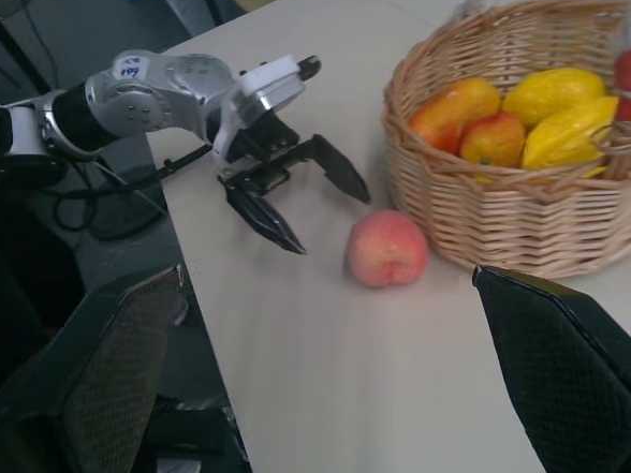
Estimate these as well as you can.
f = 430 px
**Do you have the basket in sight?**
Yes.

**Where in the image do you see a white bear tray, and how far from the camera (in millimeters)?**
White bear tray not visible.

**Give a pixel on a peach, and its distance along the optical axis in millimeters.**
389,248, 303 mm

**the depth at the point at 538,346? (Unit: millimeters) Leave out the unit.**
78

